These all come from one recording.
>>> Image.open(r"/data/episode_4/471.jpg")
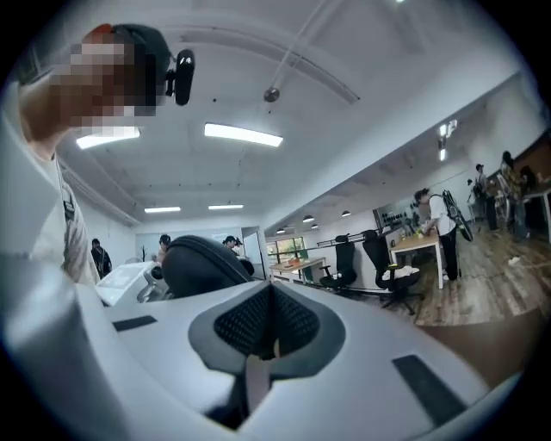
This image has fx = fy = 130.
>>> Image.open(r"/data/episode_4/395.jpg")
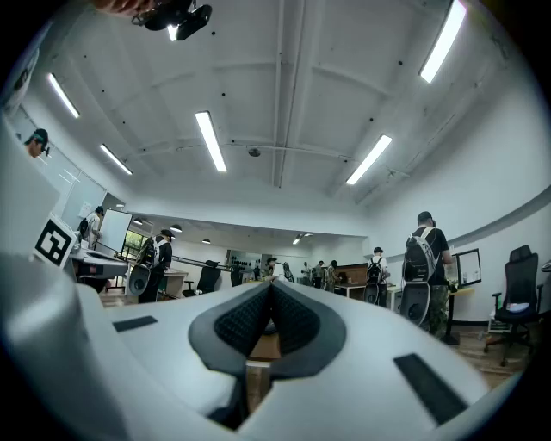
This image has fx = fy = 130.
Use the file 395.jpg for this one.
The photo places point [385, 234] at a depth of 2.67 m.
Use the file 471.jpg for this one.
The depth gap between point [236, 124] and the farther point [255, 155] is 1.05 m.
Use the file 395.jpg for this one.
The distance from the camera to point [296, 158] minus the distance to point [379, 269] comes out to 0.76 m.
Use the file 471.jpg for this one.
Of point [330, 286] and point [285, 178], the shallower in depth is point [330, 286].
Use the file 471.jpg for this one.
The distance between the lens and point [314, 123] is 2.46 m.
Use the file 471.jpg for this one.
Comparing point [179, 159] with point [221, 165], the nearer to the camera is point [179, 159].
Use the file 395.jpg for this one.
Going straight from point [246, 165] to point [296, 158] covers 1.34 m.
